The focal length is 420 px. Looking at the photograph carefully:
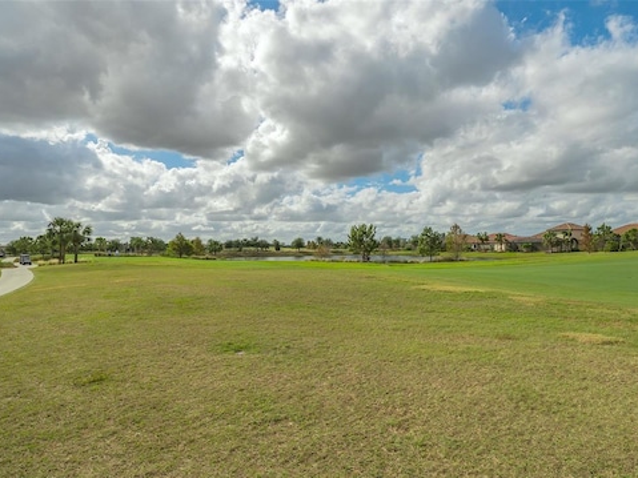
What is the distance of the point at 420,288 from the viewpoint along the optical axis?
21430mm

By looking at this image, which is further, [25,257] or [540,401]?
[25,257]

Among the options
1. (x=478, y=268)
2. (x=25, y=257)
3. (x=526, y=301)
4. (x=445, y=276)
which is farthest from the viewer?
(x=25, y=257)

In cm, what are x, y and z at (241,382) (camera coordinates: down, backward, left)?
(255, -753, 134)

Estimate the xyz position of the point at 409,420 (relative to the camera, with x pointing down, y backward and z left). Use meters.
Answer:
(2.53, -5.75, -1.27)

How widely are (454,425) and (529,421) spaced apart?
41.1 inches

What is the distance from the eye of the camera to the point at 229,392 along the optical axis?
710 centimetres

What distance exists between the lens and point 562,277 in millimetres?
29142

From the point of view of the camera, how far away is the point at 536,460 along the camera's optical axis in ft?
15.0

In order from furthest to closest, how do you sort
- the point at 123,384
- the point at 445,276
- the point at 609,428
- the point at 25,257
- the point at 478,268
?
1. the point at 25,257
2. the point at 478,268
3. the point at 445,276
4. the point at 123,384
5. the point at 609,428

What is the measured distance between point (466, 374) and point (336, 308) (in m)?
8.44

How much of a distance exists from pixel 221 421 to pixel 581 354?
7.49 meters

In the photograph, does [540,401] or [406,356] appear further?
[406,356]

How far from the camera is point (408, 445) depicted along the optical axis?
5.05 metres

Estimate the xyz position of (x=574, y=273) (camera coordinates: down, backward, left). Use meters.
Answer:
(2.82, -32.05, -20.60)

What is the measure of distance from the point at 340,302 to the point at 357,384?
9759mm

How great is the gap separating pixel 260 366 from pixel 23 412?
3.71m

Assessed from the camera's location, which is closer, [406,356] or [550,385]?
[550,385]

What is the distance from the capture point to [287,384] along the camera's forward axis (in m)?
7.38

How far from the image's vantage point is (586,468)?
4379mm

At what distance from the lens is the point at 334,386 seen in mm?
7155

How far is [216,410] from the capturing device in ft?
20.7

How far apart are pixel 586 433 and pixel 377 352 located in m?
4.73
